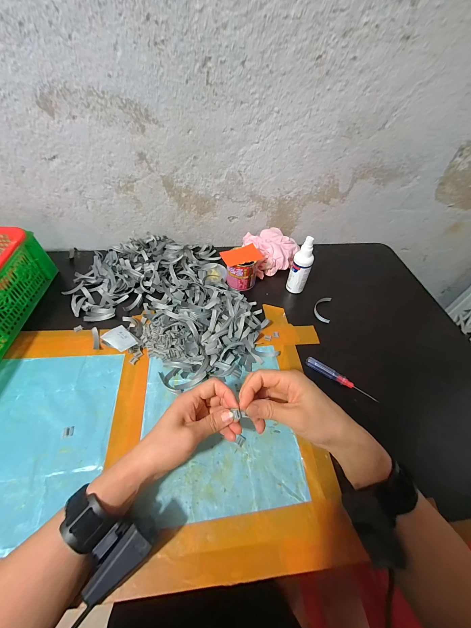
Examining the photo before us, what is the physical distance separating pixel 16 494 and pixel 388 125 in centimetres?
83.4

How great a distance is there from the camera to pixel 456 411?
506mm

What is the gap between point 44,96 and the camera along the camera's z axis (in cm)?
38.9

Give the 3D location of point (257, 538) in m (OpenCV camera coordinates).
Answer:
(0.026, 0.259, 0.276)

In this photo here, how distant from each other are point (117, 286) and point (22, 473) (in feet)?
1.099

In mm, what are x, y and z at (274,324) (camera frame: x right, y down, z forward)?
(78, 21, 478)

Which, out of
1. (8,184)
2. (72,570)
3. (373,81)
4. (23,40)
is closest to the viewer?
(72,570)

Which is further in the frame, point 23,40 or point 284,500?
point 23,40

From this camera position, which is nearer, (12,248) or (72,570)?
(72,570)

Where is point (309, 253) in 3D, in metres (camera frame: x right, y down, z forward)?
(0.143, -0.117, 0.464)

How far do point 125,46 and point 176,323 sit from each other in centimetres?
42.8

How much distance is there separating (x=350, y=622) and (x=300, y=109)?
3.676 feet

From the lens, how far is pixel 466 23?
0.373 metres

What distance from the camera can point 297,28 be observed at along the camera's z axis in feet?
1.184

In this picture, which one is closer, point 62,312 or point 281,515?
point 281,515

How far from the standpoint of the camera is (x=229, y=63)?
1.252ft

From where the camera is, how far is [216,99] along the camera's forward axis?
413 millimetres

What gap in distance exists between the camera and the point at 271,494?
11.97 inches

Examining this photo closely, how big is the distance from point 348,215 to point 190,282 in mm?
439

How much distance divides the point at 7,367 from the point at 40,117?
425mm

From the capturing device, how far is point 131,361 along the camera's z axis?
407 millimetres

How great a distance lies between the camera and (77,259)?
0.583 metres

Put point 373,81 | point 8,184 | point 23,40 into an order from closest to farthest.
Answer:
point 23,40 < point 373,81 < point 8,184
